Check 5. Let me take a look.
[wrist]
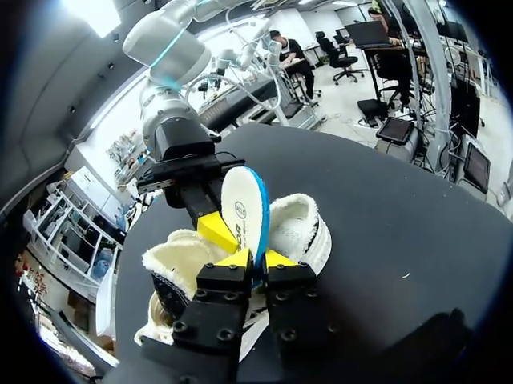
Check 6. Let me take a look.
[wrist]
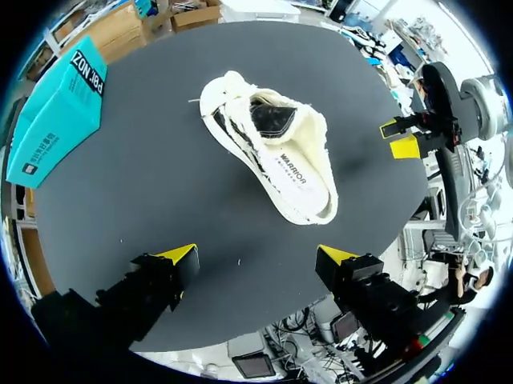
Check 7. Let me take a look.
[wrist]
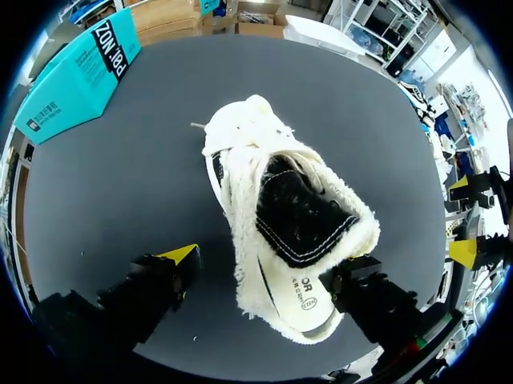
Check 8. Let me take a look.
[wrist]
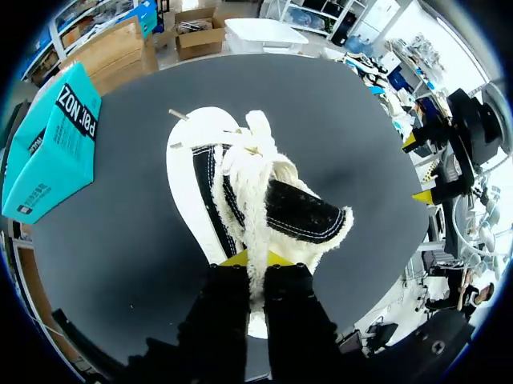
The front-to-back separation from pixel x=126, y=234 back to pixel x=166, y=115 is 6.5 cm.
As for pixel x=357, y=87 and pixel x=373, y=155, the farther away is pixel x=357, y=87.
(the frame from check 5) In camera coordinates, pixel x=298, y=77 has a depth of 200.4 cm.
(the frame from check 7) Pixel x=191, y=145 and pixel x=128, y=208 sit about 11.0 cm from each other.
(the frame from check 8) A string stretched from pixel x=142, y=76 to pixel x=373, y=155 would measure 59.6 cm.
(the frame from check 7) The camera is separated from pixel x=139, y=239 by 15.0 cm.
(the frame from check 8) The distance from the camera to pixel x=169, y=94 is 27.3 cm.
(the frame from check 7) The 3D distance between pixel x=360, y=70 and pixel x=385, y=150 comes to 26.5 cm.
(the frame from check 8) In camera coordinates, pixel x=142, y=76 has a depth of 27.5 cm.
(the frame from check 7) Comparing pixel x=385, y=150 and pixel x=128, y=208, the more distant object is pixel x=385, y=150.
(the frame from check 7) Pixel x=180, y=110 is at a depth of 19.8 cm.
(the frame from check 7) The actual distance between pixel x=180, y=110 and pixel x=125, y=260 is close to 20.7 cm.
